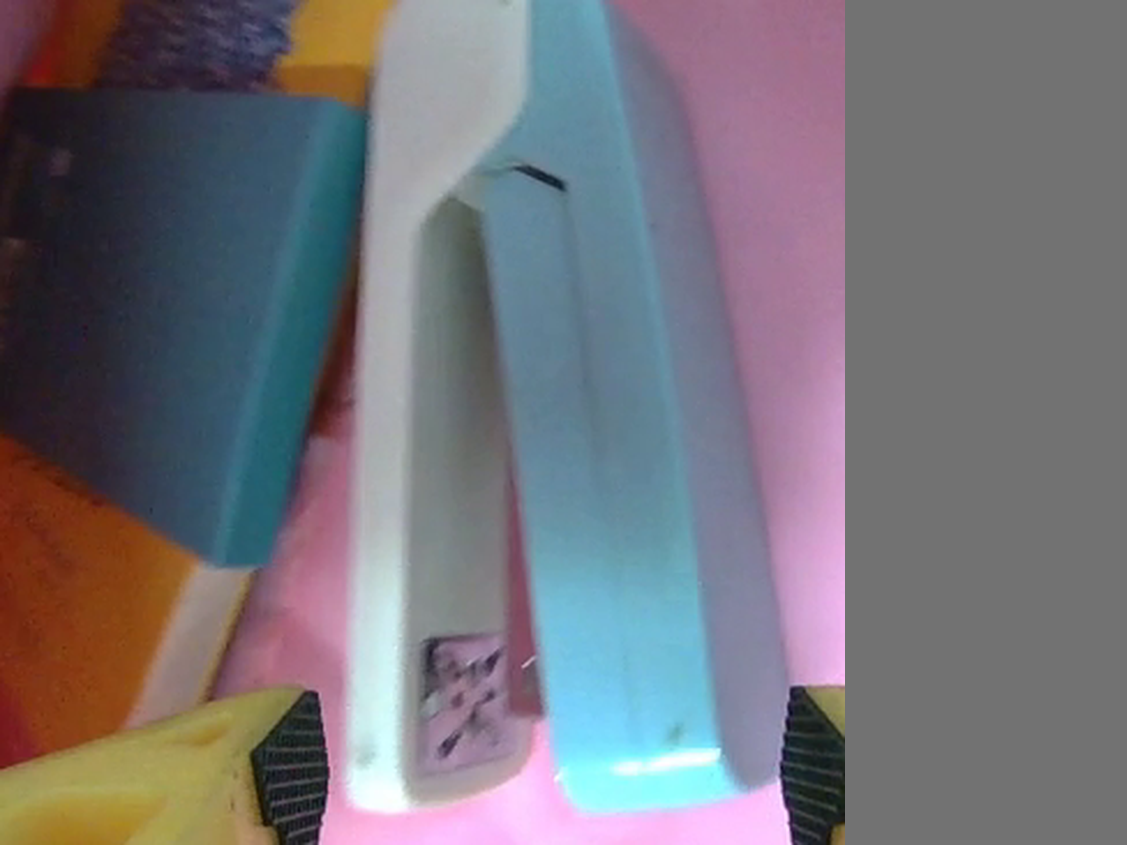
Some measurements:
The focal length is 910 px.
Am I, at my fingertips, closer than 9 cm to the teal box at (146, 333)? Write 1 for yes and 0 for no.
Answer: 0
